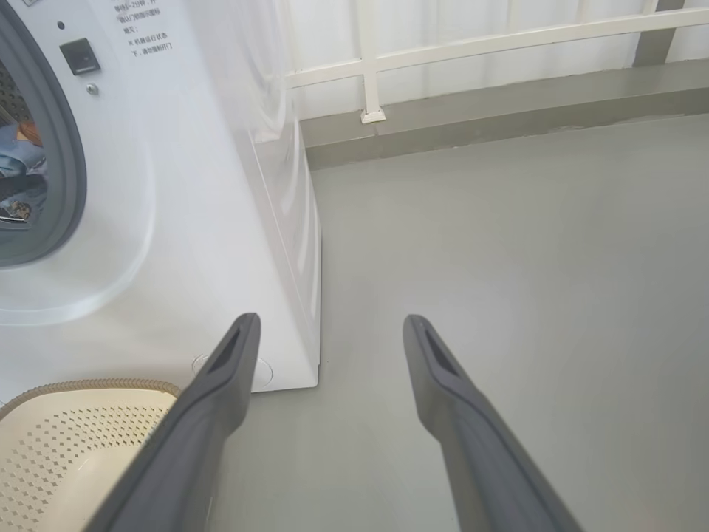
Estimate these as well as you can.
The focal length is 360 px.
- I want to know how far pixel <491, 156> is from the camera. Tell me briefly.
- The z-distance from the camera to pixel <491, 156> is 102.6cm.
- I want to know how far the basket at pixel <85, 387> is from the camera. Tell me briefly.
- The basket at pixel <85, 387> lies at roughly 42.2cm from the camera.
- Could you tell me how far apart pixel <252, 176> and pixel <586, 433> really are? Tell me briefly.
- The estimated distance from pixel <586, 433> to pixel <252, 176> is 49.0cm.
